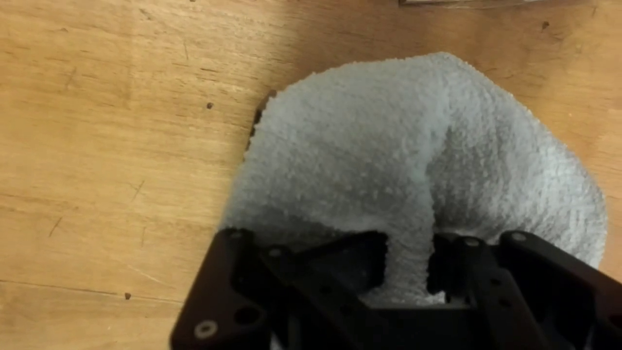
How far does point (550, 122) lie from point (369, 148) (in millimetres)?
240

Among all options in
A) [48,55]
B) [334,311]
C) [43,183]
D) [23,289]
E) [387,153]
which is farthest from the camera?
[23,289]

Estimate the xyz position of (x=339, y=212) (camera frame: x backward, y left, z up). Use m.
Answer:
(-0.125, -0.010, -0.012)

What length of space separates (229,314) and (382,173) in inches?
2.54

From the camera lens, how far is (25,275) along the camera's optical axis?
0.276 metres

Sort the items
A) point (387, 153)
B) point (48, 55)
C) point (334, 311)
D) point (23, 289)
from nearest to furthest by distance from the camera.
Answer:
point (334, 311) < point (387, 153) < point (48, 55) < point (23, 289)

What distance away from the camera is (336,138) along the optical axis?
0.122 metres

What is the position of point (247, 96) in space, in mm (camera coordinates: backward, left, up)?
(-254, 47, 58)

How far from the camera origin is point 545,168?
0.419 ft

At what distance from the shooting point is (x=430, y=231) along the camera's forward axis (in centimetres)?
12.4

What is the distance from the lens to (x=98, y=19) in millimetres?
230

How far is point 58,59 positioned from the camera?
0.769ft

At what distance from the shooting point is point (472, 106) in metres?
0.125

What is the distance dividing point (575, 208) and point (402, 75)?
0.080 meters

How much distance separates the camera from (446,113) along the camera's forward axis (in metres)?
0.123

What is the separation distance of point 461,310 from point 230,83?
212 mm

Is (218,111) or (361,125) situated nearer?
(361,125)

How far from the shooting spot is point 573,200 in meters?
0.131

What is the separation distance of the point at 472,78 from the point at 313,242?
0.274ft

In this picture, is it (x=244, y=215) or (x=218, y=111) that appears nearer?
(x=244, y=215)

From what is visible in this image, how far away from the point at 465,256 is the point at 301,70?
18.1 centimetres

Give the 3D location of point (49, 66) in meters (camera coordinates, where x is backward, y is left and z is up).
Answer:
(-0.235, 0.174, 0.073)

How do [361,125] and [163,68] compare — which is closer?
[361,125]
